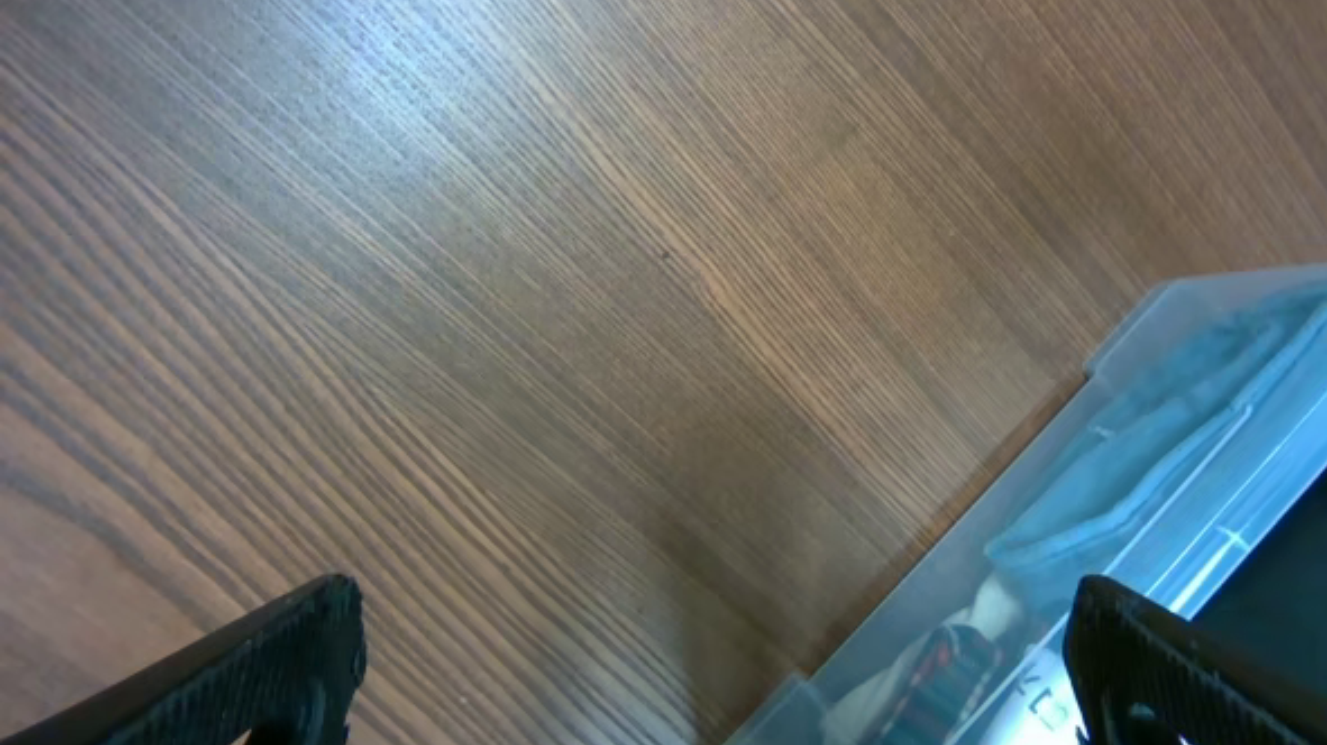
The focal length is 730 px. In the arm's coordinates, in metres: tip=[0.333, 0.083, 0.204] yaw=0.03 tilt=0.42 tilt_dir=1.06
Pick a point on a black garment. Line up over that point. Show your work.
Black garment: pixel (1325, 609)
Going straight down, the gripper lands at: (602, 383)
Gap right in the image: about 0.249 m
Gap up in the image: about -0.072 m
Image right, in the arm's axes = (cos(yaw), sin(yaw)) = (cos(0.03), sin(0.03)) = (1.000, 0.030)
Image up, in the arm's axes = (-sin(yaw), cos(yaw)) = (-0.030, 1.000)
Move = gap right * image right + gap up * image up = 0.249 * (1.000, 0.030) + (-0.072) * (-0.030, 1.000) = (0.251, -0.065) m
New position = tip + move = (0.333, 0.083) + (0.251, -0.065) = (0.584, 0.018) m
Distance to move = sqrt(0.251^2 + (-0.065)^2) = 0.259 m
Lined up already (within 0.02 m)? 0.259 >= 0.02, so no
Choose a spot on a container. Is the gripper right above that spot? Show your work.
Container: pixel (1175, 546)
Going straight down, the gripper lands at: (602, 383)
Gap right in the image: about 0.168 m
Gap up in the image: about -0.038 m
Image right, in the arm's axes = (cos(yaw), sin(yaw)) = (cos(0.03), sin(0.03)) = (1.000, 0.030)
Image up, in the arm's axes = (-sin(yaw), cos(yaw)) = (-0.030, 1.000)
Move = gap right * image right + gap up * image up = 0.168 * (1.000, 0.030) + (-0.038) * (-0.030, 1.000) = (0.169, -0.033) m
New position = tip + move = (0.333, 0.083) + (0.169, -0.033) = (0.502, 0.050) m
Distance to move = sqrt(0.169^2 + (-0.033)^2) = 0.172 m
Lined up (within 0.02 m)? 0.172 >= 0.02, so no
